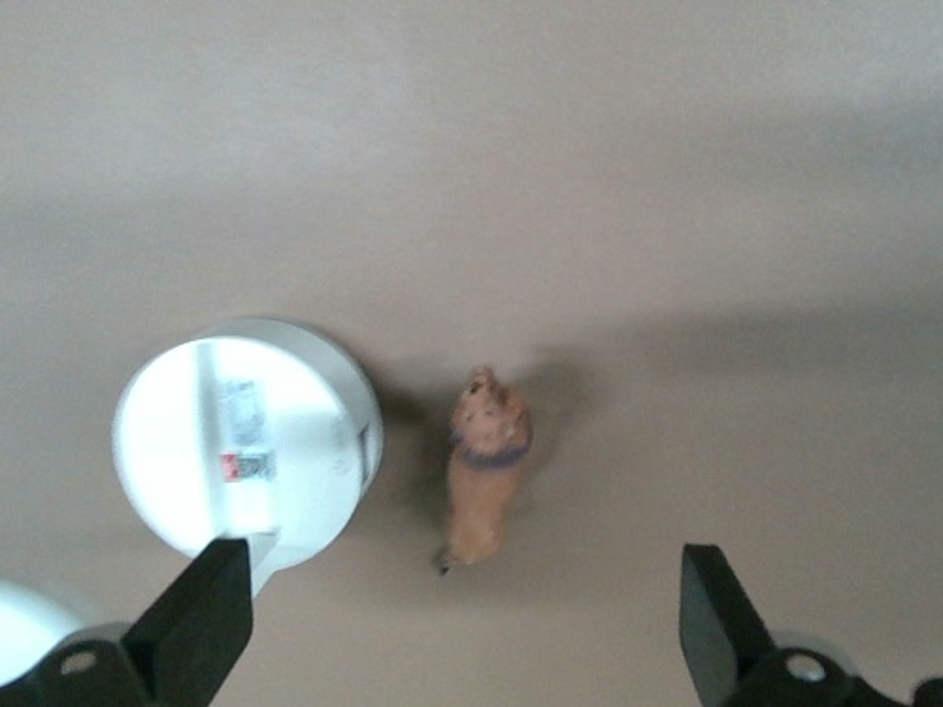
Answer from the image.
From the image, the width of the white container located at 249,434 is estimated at 117 mm.
